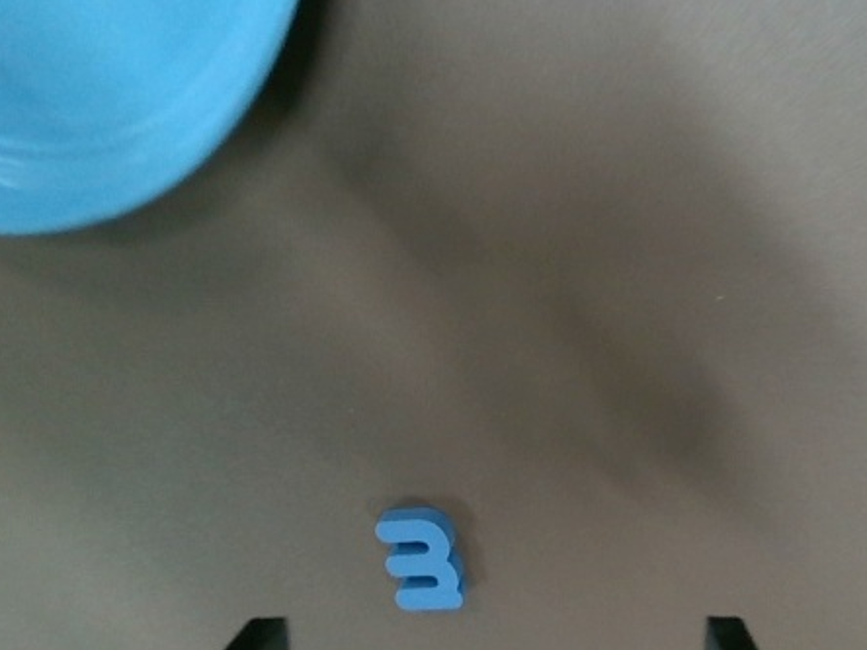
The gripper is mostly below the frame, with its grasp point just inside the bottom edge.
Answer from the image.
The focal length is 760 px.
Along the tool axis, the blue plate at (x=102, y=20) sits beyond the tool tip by 0.044 metres.
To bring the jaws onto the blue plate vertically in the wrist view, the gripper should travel 0.146 metres up.
